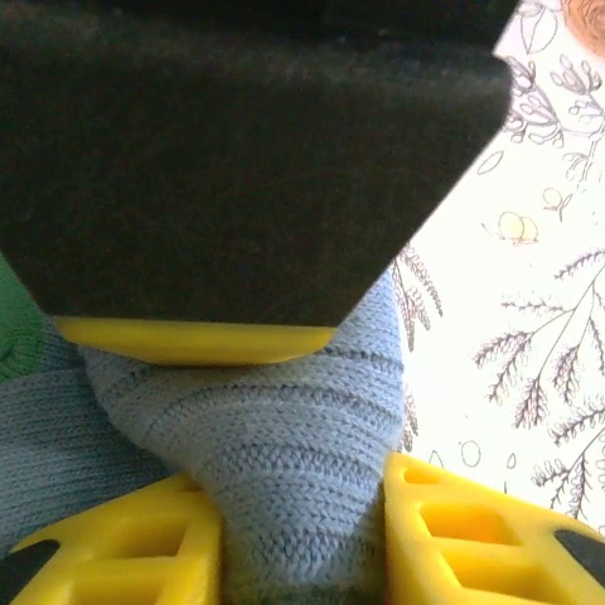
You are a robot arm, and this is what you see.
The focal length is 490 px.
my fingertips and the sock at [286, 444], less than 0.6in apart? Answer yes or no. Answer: No.
